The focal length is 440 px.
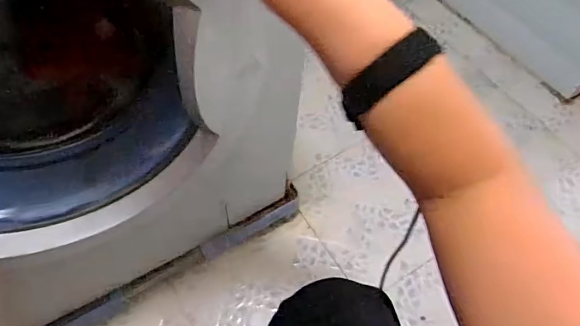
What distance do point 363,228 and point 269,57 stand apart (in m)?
0.552

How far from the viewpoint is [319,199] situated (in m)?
0.967

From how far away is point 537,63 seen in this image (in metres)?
1.132

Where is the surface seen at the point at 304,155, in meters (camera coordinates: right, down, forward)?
(0.032, -0.018, 1.010)

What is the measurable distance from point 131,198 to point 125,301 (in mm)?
210

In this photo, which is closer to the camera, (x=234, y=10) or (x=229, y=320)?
(x=234, y=10)

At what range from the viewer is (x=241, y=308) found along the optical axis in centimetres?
83.5

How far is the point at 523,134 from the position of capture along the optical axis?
0.979m

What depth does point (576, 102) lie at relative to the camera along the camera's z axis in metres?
0.988

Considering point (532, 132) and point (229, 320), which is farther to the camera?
point (532, 132)

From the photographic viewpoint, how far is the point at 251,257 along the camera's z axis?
86.7 centimetres

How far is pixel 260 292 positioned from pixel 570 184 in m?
0.674

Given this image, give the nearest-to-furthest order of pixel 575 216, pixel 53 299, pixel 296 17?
pixel 296 17, pixel 53 299, pixel 575 216

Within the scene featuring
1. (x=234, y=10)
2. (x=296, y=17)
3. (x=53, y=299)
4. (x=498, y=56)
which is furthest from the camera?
(x=498, y=56)

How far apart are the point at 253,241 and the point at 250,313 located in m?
0.137

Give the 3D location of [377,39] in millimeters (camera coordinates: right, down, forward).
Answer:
(57, -81, 290)

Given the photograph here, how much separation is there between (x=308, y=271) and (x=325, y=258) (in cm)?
4.6

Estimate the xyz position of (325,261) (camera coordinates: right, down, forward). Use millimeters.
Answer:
(70, 197, 874)

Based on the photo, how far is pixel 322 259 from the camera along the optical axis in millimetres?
879

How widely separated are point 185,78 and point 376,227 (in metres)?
0.604

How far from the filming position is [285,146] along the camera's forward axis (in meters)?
0.759

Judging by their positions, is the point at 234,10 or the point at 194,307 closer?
the point at 234,10

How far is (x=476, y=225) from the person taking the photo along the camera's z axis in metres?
0.278
